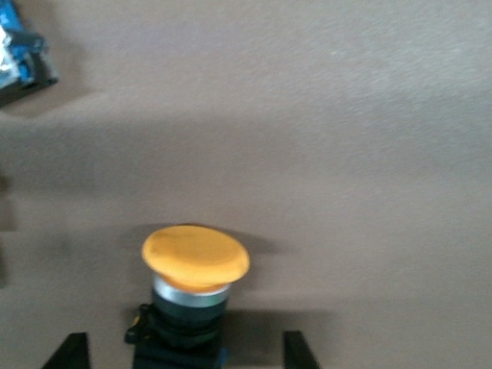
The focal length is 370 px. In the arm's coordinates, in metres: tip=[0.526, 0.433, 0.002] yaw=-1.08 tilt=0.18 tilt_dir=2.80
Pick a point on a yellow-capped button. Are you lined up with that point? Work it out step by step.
Yellow-capped button: pixel (186, 310)
Spot straight below the gripper: (186, 341)
Error right in the image ≈ 0.005 m
Error up in the image ≈ 0.028 m
Image right, in the arm's axes = (cos(yaw), sin(yaw)) = (cos(-1.08), sin(-1.08)) = (0.471, -0.882)
Image up, in the arm's axes = (-sin(yaw), cos(yaw)) = (0.882, 0.471)
Move = error right × image right + error up × image up = 0.005 × (0.471, -0.882) + 0.028 × (0.882, 0.471) = (0.027, 0.009) m
Target = tip + move = (0.526, 0.433) + (0.027, 0.009) = (0.553, 0.442) m
Distance to move = √(0.027² + 0.009²) = 0.028 m
Lined up (within 0.02 m)? 0.028 ≥ 0.02, so no
